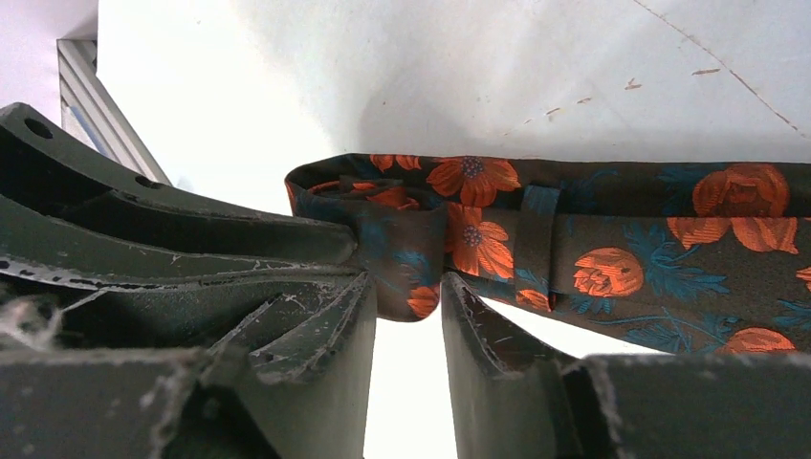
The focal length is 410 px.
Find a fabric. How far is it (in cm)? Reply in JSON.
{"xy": [651, 252], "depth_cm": 13.1}
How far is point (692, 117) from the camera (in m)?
0.126
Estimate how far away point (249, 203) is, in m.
0.293
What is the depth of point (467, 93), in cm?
16.8
